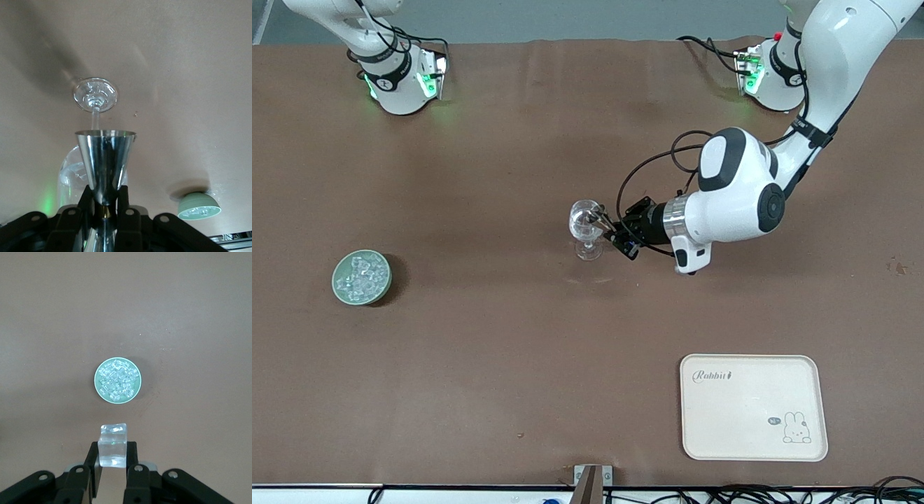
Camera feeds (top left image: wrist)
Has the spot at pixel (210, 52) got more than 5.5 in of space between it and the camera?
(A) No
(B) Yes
B

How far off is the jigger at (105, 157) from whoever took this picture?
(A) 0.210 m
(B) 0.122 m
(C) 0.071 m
B

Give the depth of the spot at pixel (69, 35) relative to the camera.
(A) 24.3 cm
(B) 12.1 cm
A

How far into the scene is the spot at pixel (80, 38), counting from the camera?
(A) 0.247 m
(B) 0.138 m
A

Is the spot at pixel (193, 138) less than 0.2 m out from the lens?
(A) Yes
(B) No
B

